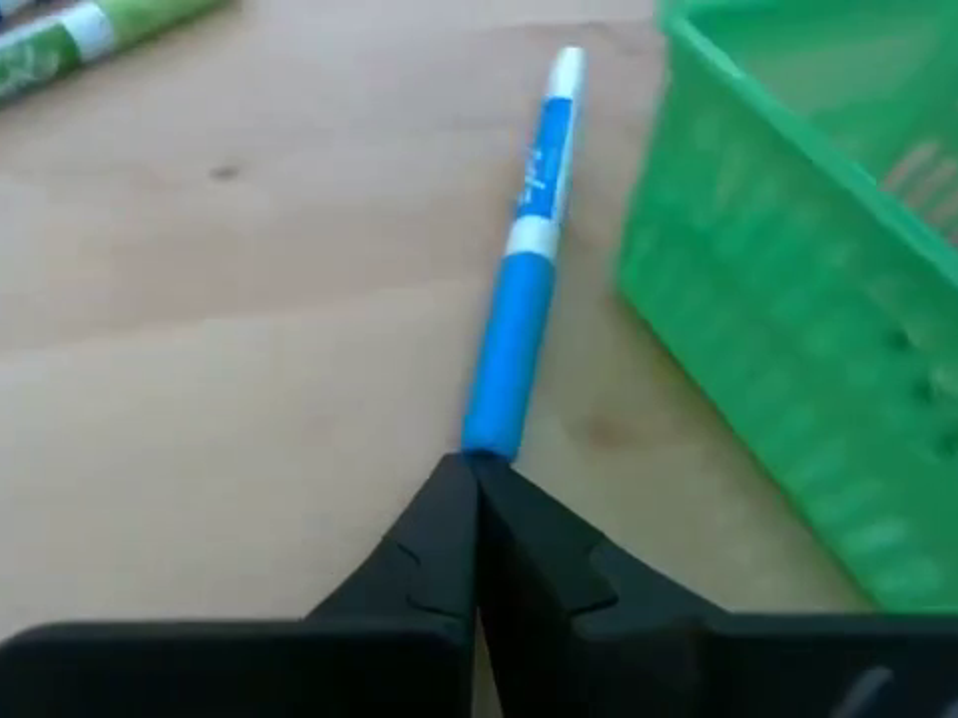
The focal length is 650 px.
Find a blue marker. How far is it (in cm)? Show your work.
Pixel: (527, 270)
Opposite edges: (507, 246), (556, 257)
Apparent size = sqrt((556 - 507)**2 + (257 - 246)**2) = 50 px
Physical size ~ 1.0 cm
Depth = focal length * physical size / apparent size = 650 * 1.0 / 50 = 13.0 cm
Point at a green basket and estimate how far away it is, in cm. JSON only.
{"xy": [829, 258], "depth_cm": 8.8}
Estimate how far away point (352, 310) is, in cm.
12.6
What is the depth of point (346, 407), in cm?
11.4
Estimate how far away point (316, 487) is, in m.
0.106
